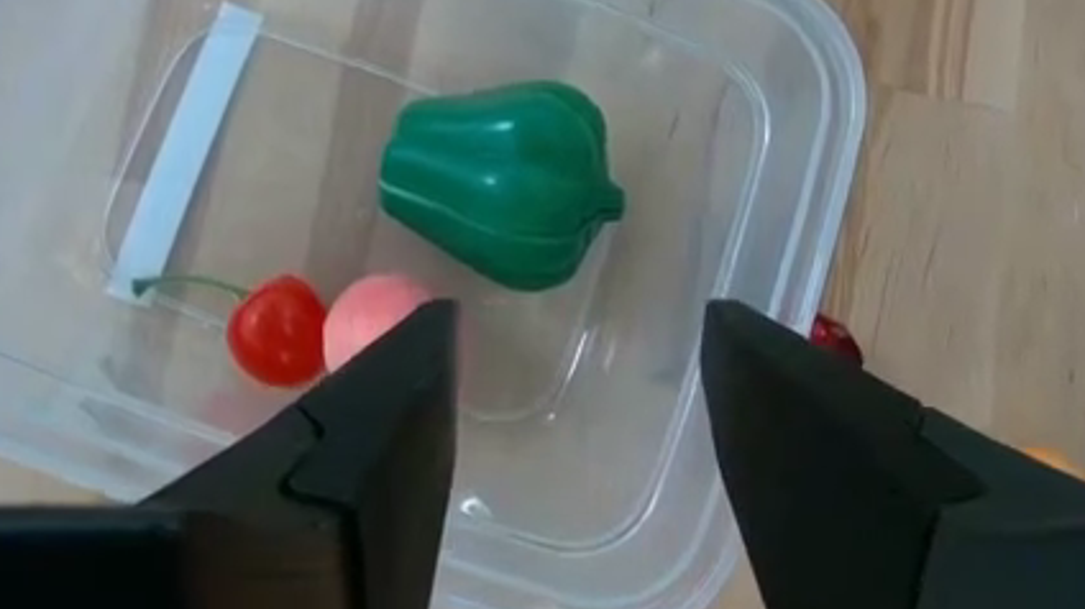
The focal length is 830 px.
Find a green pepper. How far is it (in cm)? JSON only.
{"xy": [502, 185], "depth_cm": 18.4}
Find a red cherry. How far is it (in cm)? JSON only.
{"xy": [277, 328], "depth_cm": 19.7}
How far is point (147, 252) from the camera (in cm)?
21.3
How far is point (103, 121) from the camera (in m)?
0.216
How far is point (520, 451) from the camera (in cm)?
21.4
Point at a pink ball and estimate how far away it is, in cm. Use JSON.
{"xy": [372, 308], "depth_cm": 19.2}
